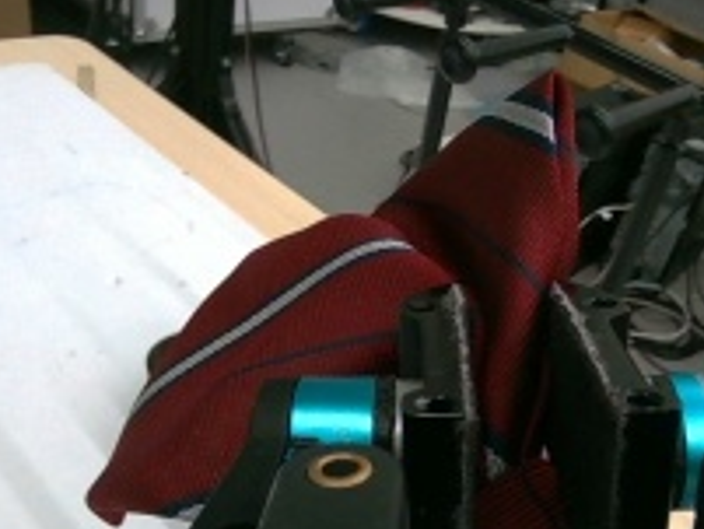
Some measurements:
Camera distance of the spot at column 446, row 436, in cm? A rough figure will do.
Approximately 8 cm.
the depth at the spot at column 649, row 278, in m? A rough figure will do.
I'd say 1.66 m.
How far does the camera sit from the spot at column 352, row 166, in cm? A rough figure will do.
Approximately 205 cm.
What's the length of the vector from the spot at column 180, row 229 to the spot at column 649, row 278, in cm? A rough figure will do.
Close to 143 cm.
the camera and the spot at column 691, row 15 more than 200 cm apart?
yes
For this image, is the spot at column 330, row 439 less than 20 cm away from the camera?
yes
